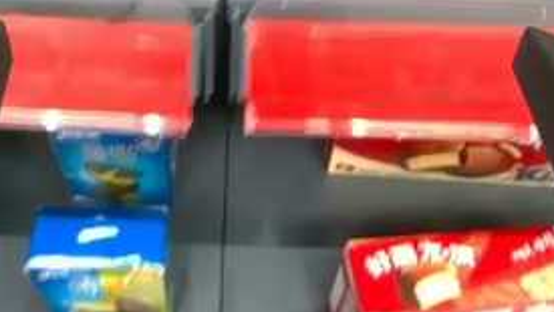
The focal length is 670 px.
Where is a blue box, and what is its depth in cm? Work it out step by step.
Position in the image: (95, 258)
Endpoints: (25, 266), (166, 266)
Size in the image = 166 − 25 = 141 px
Actual size ≈ 10.4 cm
Distance = focal length × actual size / size in the image = 670 × 10.4 / 141 = 49.4 cm
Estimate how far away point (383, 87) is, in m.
0.239
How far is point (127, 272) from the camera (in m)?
0.492
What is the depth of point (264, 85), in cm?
24.0
